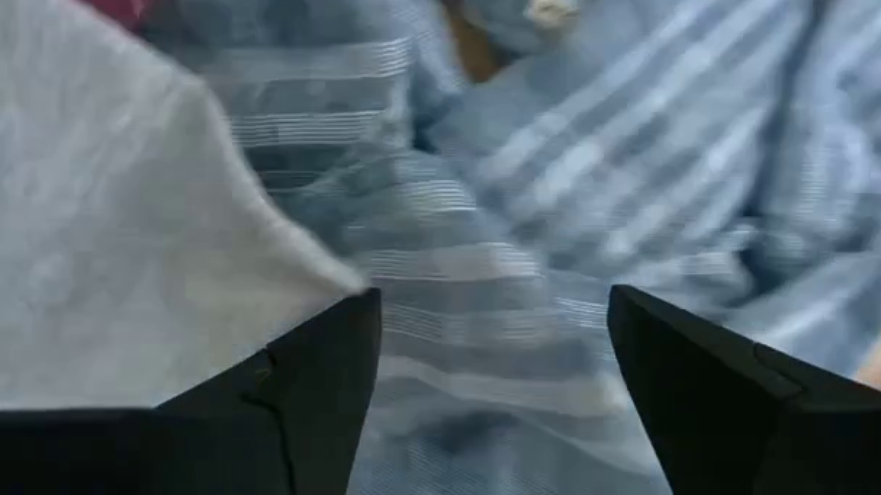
Is the grey cloth at x=131, y=221 to the gripper's left or to its right? Answer in JSON.
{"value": "left"}
How far away along the pointing direction is the grey cloth at x=131, y=221 from the gripper fingertips? Answer in millimeters. Answer in JSON.
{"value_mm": 6}
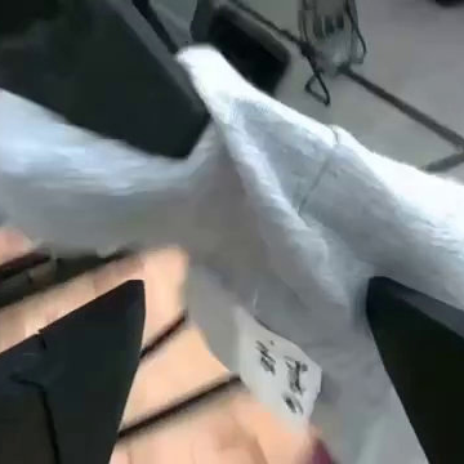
Is the soft grey cloth at x=334, y=221 to the gripper's left or to its right? Answer in JSON.
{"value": "right"}
